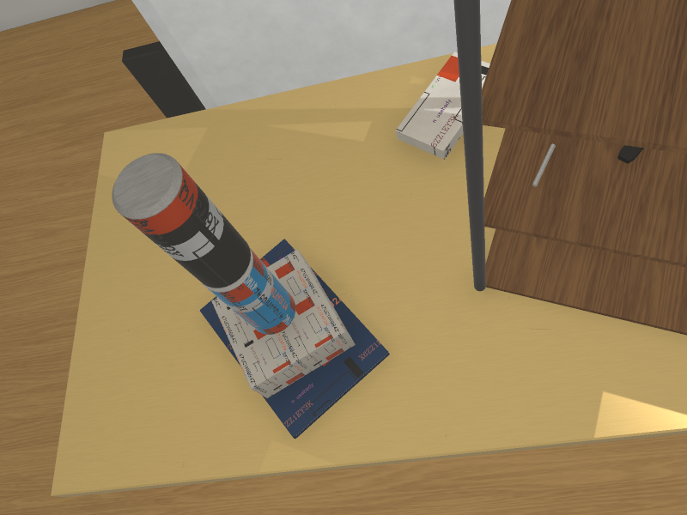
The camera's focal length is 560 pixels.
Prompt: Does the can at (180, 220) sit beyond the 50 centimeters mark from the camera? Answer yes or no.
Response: no

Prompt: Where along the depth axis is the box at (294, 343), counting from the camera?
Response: The picture puts the box at (294, 343) at a depth of 60.1 centimeters.

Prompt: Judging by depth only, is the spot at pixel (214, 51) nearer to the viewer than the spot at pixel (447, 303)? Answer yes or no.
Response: no

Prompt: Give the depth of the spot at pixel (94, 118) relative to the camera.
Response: The spot at pixel (94, 118) appears at a camera distance of 225.5 centimeters.

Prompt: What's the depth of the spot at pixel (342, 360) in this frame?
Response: From the viewpoint of this photo, the spot at pixel (342, 360) is 63.4 centimeters away.

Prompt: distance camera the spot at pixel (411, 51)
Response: The distance from the camera to the spot at pixel (411, 51) is 125.0 centimeters.

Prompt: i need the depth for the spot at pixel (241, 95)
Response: Seen from the camera, the spot at pixel (241, 95) lies at a depth of 133.3 centimeters.

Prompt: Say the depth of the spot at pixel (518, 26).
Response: The z-distance from the camera to the spot at pixel (518, 26) is 40.4 centimeters.

